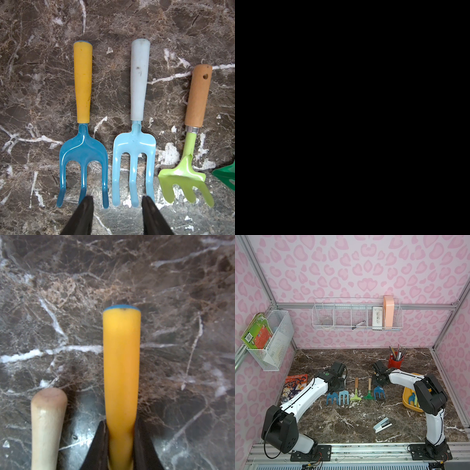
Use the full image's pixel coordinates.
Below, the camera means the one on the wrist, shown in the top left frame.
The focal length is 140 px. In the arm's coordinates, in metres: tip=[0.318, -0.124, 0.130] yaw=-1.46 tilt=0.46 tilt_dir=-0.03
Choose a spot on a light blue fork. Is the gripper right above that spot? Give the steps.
Light blue fork: pixel (134, 147)
Where the gripper would land: (111, 159)
Error right in the image ~ 0.033 m
Error up in the image ~ 0.017 m
Image right, in the arm's axes = (cos(yaw), sin(yaw)) = (cos(-1.46), sin(-1.46)) = (0.111, -0.994)
Image up, in the arm's axes = (-sin(yaw), cos(yaw)) = (0.994, 0.111)
Move = error right * image right + error up * image up = 0.033 * (0.111, -0.994) + 0.017 * (0.994, 0.111) = (0.021, -0.031) m
New position = tip + move = (0.318, -0.124) + (0.021, -0.031) = (0.339, -0.155) m
Length of the move = sqrt(0.021**2 + (-0.031)**2) = 0.037 m
Lined up (within 0.02 m)? 0.037 >= 0.02, so no
